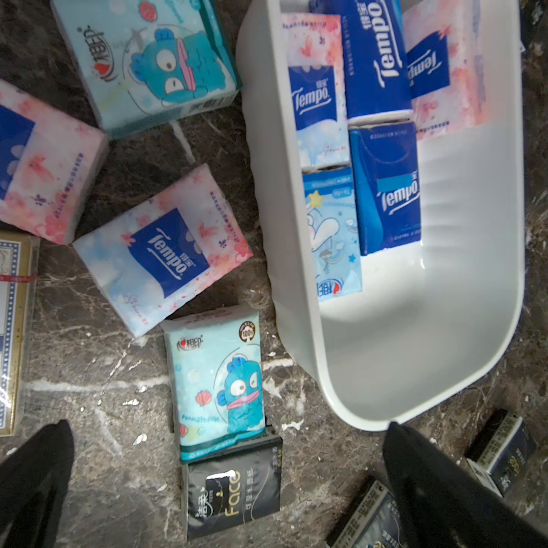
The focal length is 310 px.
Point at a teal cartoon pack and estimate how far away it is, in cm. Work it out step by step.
Position in the image: (147, 48)
Opposite edges: (78, 70), (219, 28)
Apparent span = √((219 − 78)² + (70 − 28)²) = 147 px
True span ≈ 6.9 cm
Distance from the camera = focal length × true span ÷ apparent span = 310 × 6.9 ÷ 147 = 14.6 cm
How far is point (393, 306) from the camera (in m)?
0.243
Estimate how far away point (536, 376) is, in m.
0.340
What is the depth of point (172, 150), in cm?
17.5
